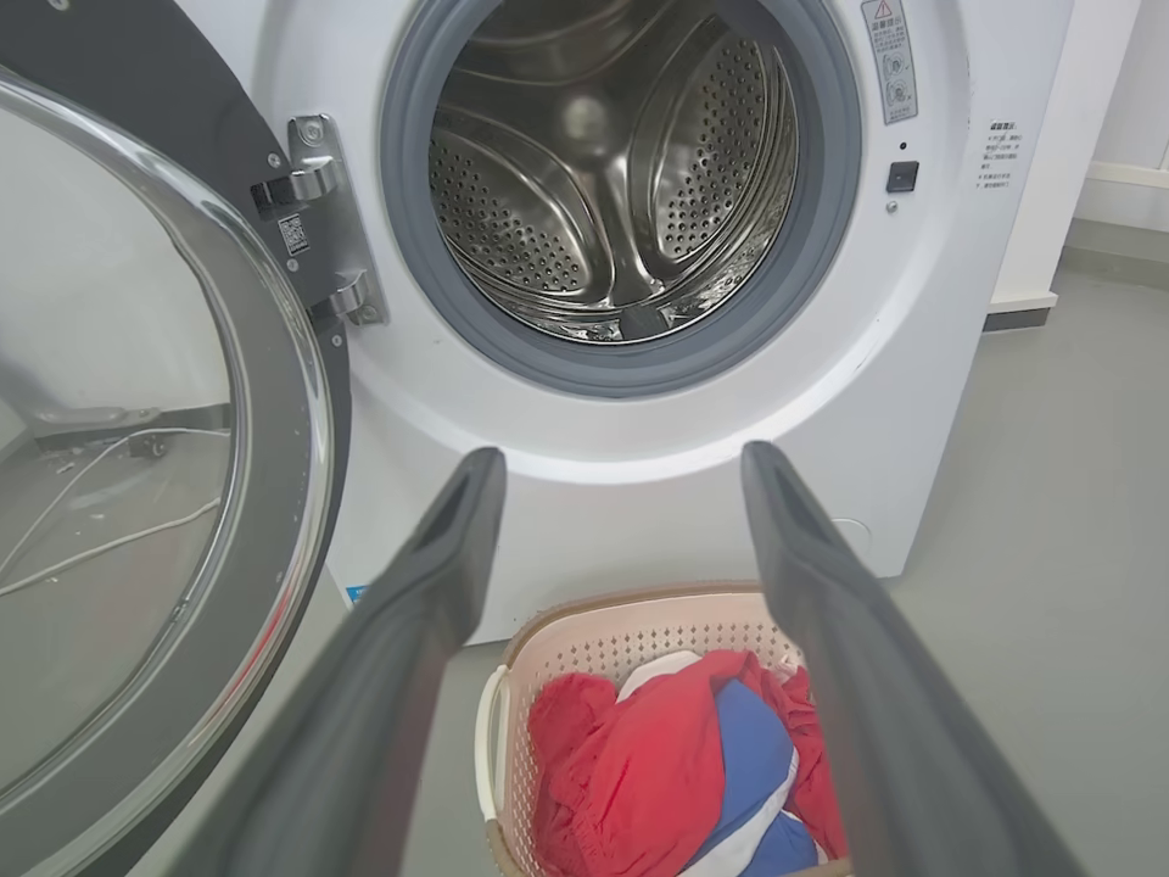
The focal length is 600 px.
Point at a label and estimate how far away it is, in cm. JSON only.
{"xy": [1002, 138], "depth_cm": 42.5}
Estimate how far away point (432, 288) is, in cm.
44.4
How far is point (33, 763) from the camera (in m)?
0.245
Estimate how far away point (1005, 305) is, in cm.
121.4
